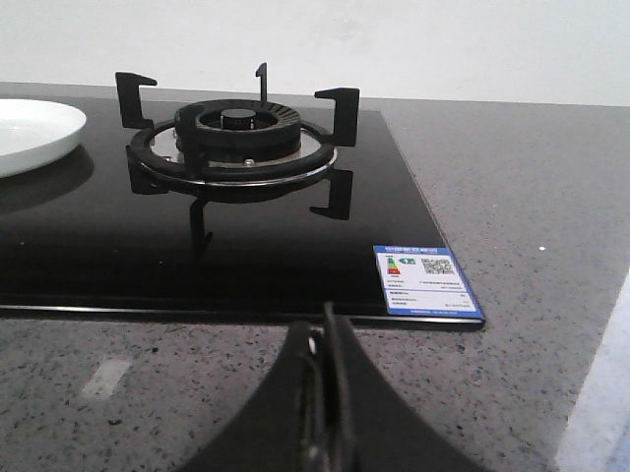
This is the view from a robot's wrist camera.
Measure the surface at x=117, y=37 to the surface at x=205, y=41, straight line. Use inches. Leave out the unit.

4.5

what is distance of the surface at x=405, y=88 to the camera
Use inches. Leave out the unit.

26.8

Which one is less deep in the scene, the surface at x=622, y=320 or the surface at x=205, y=41?

surface at x=622, y=320

